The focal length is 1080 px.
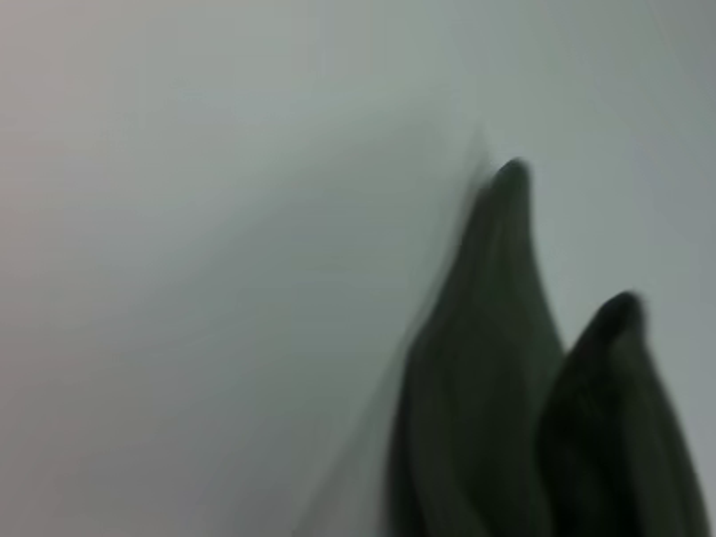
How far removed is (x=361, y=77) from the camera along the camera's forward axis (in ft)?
0.846

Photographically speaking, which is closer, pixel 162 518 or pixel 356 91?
pixel 162 518

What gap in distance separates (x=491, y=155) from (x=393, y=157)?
0.203 ft

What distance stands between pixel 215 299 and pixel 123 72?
44 mm

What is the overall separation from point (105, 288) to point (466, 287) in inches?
4.98

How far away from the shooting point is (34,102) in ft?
0.551

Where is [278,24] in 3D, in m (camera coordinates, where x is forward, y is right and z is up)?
(0.229, -0.017, 0.051)

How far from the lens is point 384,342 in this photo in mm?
251

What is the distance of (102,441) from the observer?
17.1 cm

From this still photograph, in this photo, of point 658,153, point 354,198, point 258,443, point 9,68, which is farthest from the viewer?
point 658,153

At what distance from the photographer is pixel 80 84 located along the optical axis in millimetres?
177

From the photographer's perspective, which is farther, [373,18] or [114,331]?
[373,18]

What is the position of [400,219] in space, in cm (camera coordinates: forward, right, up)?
(26.6, 1.1, 1.2)

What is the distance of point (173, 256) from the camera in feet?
0.626

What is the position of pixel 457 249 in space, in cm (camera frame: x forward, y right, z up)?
(29.2, 2.7, 0.5)

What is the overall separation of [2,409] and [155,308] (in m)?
0.036

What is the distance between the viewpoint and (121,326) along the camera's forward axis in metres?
0.178

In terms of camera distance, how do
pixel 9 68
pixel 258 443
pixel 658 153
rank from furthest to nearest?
pixel 658 153 → pixel 258 443 → pixel 9 68

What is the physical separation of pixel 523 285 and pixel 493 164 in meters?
0.039

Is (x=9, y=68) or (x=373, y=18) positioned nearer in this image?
(x=9, y=68)

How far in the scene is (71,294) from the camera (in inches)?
6.66

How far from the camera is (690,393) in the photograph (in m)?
0.481
